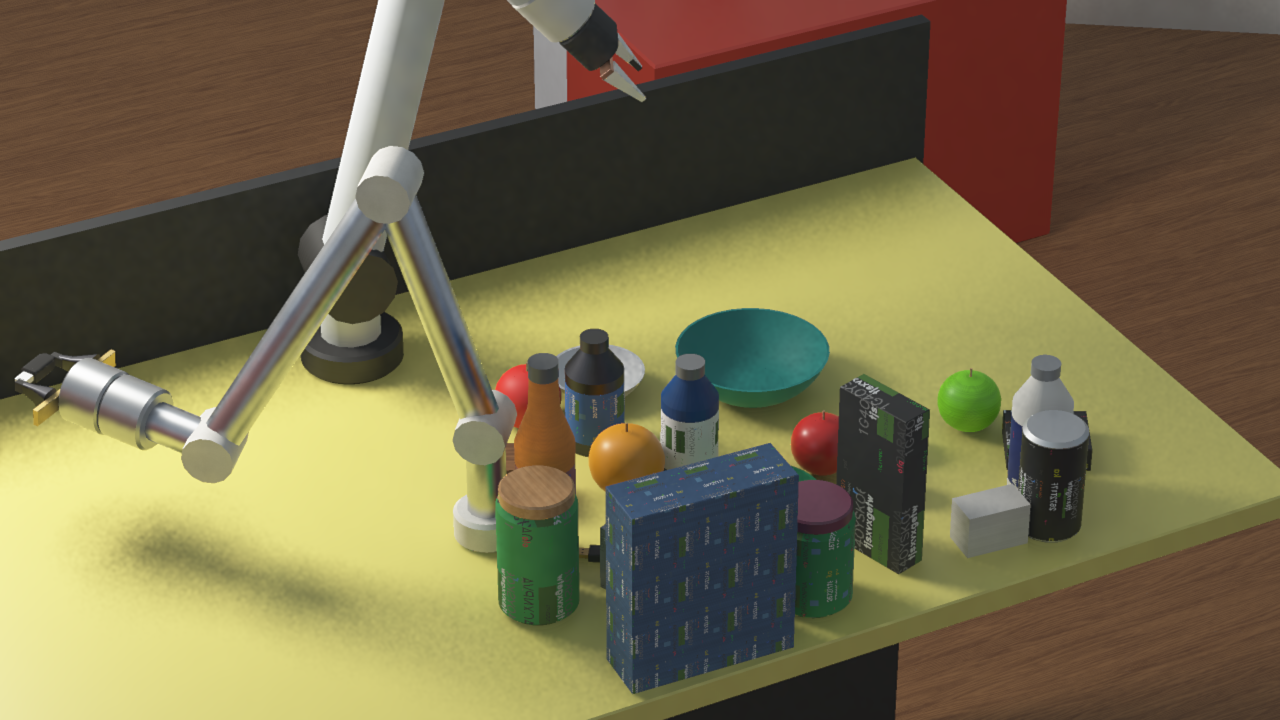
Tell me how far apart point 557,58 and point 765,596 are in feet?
8.24

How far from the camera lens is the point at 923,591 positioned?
336.1 cm

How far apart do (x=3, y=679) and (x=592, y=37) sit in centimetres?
91.4

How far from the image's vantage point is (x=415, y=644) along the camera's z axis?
10.796 feet

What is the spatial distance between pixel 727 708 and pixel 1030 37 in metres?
1.50

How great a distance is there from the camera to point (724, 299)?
3.82 metres

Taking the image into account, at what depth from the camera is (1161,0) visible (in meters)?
6.26

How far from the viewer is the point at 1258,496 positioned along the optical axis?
3.50 meters

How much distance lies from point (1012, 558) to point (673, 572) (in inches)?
16.38

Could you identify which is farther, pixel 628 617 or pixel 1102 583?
pixel 1102 583

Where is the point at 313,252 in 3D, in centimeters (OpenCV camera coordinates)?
(-34.8, -11.5, 363.5)

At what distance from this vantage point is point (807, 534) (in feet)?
10.73

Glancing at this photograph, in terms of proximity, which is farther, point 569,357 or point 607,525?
point 569,357

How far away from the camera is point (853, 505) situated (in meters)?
3.39

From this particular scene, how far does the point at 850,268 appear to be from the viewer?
3.87 m

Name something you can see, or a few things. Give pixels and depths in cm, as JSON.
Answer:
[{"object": "jar", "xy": [537, 545], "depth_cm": 325.6}, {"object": "can", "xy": [1054, 473], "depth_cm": 337.7}]

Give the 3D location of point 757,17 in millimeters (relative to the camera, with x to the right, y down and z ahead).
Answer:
(181, -528, 5249)

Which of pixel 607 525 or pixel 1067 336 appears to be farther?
pixel 1067 336
